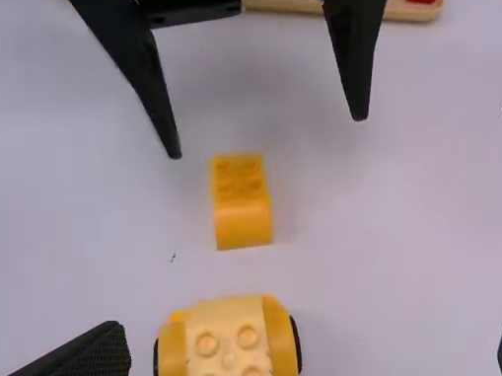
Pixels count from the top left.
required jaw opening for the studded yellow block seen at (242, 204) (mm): 31
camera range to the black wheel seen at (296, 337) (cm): 17.4
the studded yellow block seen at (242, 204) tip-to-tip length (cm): 5.4
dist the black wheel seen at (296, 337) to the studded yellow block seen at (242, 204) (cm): 7.6
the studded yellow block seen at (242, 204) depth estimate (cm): 21.1
